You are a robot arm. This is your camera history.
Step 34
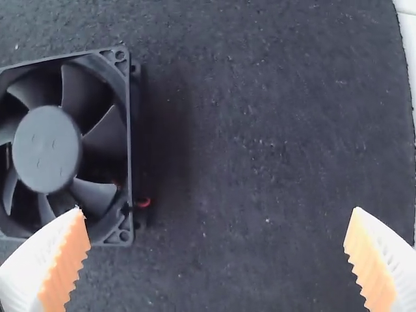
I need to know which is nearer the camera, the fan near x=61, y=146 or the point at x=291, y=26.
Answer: The fan near x=61, y=146.
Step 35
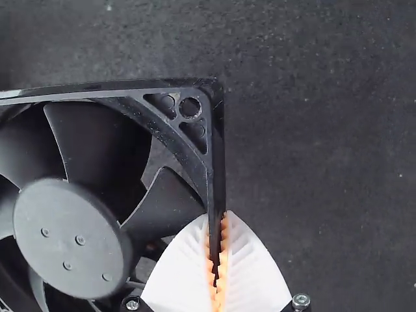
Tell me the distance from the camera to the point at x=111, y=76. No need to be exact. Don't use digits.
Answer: One hundred ninety-seven millimetres.
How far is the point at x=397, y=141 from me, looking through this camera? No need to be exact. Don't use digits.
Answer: One hundred seventy-two millimetres.
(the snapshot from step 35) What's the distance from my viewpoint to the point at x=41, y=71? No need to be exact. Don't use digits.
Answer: Two hundred seven millimetres.
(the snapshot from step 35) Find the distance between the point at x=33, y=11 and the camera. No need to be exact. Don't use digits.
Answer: One hundred ninety-eight millimetres.
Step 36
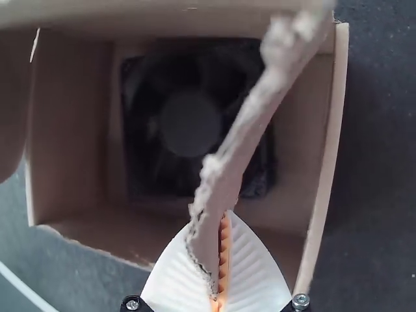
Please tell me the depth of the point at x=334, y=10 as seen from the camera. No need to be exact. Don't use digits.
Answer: Two hundred six millimetres.
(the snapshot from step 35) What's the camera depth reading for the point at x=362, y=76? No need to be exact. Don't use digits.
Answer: One hundred sixty-eight millimetres.
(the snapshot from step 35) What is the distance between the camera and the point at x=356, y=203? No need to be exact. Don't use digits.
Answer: One hundred eighty-five millimetres.
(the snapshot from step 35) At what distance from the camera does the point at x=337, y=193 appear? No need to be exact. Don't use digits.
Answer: One hundred eighty-six millimetres.
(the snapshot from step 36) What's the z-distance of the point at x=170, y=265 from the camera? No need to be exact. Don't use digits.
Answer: One hundred twenty-three millimetres.
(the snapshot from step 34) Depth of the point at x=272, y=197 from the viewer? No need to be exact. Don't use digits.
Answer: One hundred eighty-nine millimetres.
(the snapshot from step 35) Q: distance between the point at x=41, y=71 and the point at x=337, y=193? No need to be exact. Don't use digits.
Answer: Two hundred millimetres.
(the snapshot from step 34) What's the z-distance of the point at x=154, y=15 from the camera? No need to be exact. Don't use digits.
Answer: One hundred eighty-eight millimetres.
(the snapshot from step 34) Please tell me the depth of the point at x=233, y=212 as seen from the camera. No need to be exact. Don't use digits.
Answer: One hundred eighty-nine millimetres.
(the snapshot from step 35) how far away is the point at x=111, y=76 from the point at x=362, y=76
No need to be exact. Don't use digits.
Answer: One hundred forty-one millimetres.
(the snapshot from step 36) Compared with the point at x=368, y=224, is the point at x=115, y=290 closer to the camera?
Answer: Nope.
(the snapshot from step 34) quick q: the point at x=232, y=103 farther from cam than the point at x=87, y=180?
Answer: Yep.
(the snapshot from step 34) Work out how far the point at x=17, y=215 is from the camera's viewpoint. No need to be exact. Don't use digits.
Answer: One hundred sixty-three millimetres.
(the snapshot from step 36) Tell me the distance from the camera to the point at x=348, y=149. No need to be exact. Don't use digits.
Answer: Two hundred twenty-two millimetres.
